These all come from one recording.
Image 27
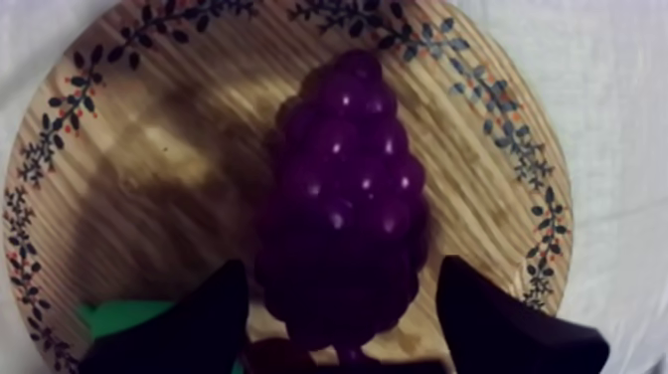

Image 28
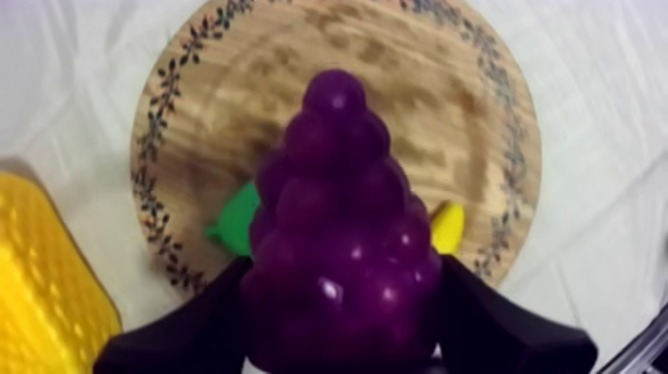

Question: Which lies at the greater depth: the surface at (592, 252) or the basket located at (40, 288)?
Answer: the surface at (592, 252)

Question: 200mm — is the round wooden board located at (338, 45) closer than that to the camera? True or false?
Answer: false

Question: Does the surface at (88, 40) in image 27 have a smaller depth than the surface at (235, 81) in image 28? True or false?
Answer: true

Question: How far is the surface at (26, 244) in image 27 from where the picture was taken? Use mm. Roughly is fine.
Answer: 159mm

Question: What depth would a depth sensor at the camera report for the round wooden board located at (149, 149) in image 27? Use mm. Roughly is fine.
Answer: 163mm

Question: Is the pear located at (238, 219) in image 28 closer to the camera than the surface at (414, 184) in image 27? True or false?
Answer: false

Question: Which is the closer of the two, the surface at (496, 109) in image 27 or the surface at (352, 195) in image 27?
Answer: the surface at (352, 195) in image 27

